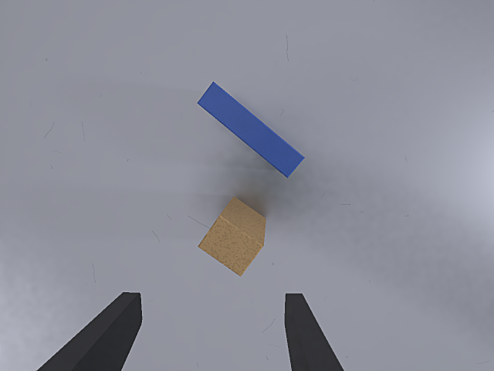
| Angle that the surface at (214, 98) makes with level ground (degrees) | 0 |
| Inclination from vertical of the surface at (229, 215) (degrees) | 0 |
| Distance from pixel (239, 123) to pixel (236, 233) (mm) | 64 |
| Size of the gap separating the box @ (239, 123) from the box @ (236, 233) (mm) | 38 |
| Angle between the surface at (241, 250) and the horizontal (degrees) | 0 |
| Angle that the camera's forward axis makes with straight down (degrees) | 9 |
